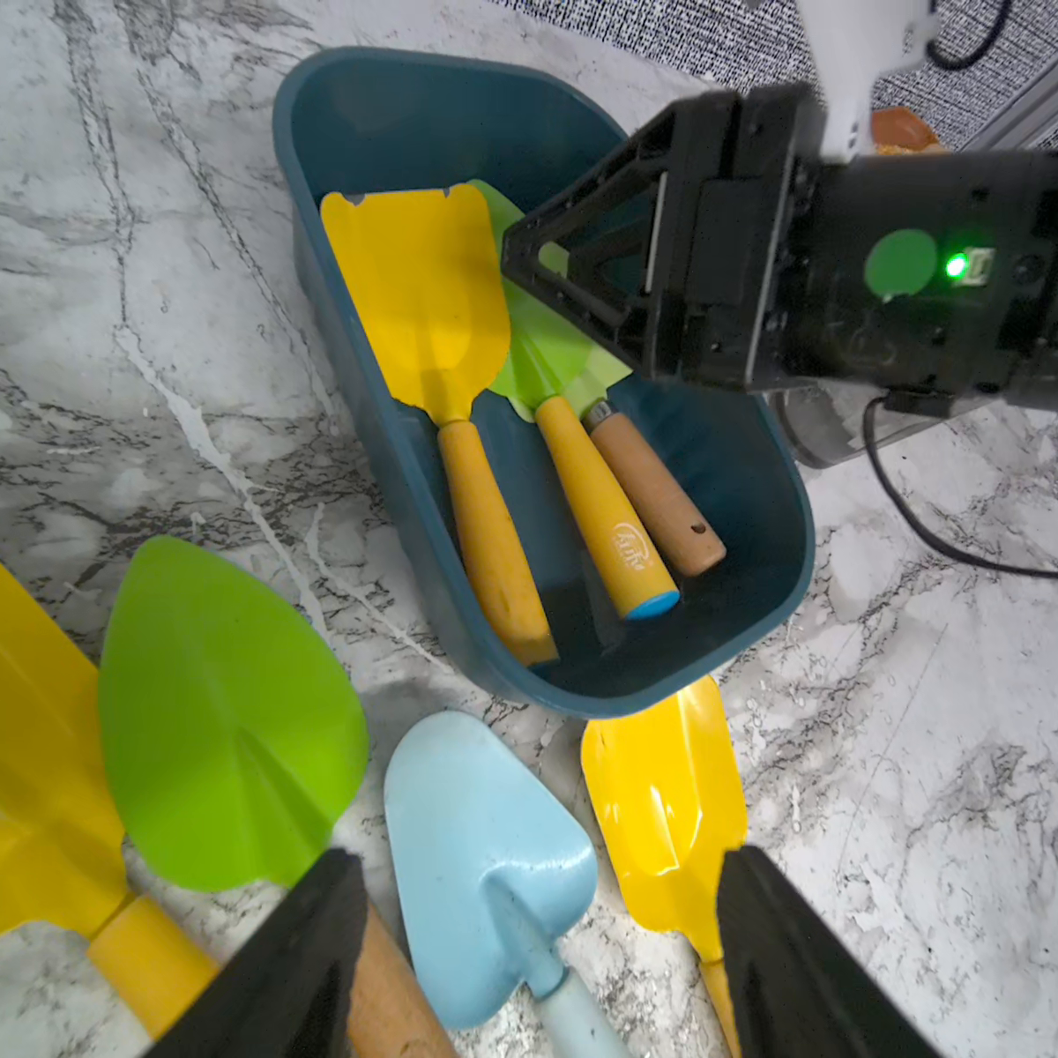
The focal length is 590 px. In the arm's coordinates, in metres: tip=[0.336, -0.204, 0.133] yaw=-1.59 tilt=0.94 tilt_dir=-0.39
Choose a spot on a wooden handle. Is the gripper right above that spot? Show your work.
Wooden handle: at (681, 531)
Going straight down, the gripper lands at: (379, 833)
Error right in the image ≈ 0.114 m
Error up in the image ≈ 0.109 m
Image right, in the arm's axes = (cos(yaw), sin(yaw)) = (cos(-1.59), sin(-1.59)) = (-0.019, -1.000)
Image up, in the arm's axes = (-sin(yaw), cos(yaw)) = (1.000, -0.019)
Move = error right × image right + error up × image up = 0.114 × (-0.019, -1.000) + 0.109 × (1.000, -0.019) = (0.107, -0.116) m
Goal = tip + move = (0.336, -0.204) + (0.107, -0.116) = (0.443, -0.320) m
Length of the move = √(0.107² + (-0.116)²) = 0.158 m
Lined up (within 0.02 m)? 0.158 ≥ 0.02, so no
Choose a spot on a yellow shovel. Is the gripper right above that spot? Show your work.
Yellow shovel: at (664, 780)
Going straight down, the gripper lands at: (379, 833)
Error right in the image ≈ 0.112 m
Error up in the image ≈ 0.016 m
Image right, in the arm's axes = (cos(yaw), sin(yaw)) = (cos(-1.59), sin(-1.59)) = (-0.019, -1.000)
Image up, in the arm's axes = (-sin(yaw), cos(yaw)) = (1.000, -0.019)
Move = error right × image right + error up × image up = 0.112 × (-0.019, -1.000) + 0.016 × (1.000, -0.019) = (0.014, -0.112) m
Goal = tip + move = (0.336, -0.204) + (0.014, -0.112) = (0.350, -0.316) m
Length of the move = √(0.014² + (-0.112)²) = 0.113 m
Lined up (within 0.02 m)? 0.113 ≥ 0.02, so no
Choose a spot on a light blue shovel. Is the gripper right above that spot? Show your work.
Light blue shovel: at (493, 853)
Going straight down, the gripper lands at: (379, 833)
Error right in the image ≈ 0.042 m
Error up in the image ≈ -0.007 m
Image right, in the arm's axes = (cos(yaw), sin(yaw)) = (cos(-1.59), sin(-1.59)) = (-0.019, -1.000)
Image up, in the arm's axes = (-sin(yaw), cos(yaw)) = (1.000, -0.019)
Move = error right × image right + error up × image up = 0.042 × (-0.019, -1.000) + (-0.007) × (1.000, -0.019) = (-0.008, -0.042) m
Goal = tip + move = (0.336, -0.204) + (-0.008, -0.042) = (0.328, -0.246) m
Length of the move = √((-0.008)² + (-0.042)²) = 0.043 m
Lined up (within 0.02 m)? 0.043 ≥ 0.02, so no
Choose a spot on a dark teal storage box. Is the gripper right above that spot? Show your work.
Dark teal storage box: at (382, 119)
Going straight down, the gripper lands at: (379, 833)
Error right in the image ≈ -0.031 m
Error up in the image ≈ 0.240 m
Image right, in the arm's axes = (cos(yaw), sin(yaw)) = (cos(-1.59), sin(-1.59)) = (-0.019, -1.000)
Image up, in the arm's axes = (-sin(yaw), cos(yaw)) = (1.000, -0.019)
Move = error right × image right + error up × image up = -0.031 × (-0.019, -1.000) + 0.240 × (1.000, -0.019) = (0.241, 0.026) m
Goal = tip + move = (0.336, -0.204) + (0.241, 0.026) = (0.577, -0.178) m
Length of the move = √(0.241² + 0.026²) = 0.242 m
Lined up (within 0.02 m)? 0.242 ≥ 0.02, so no
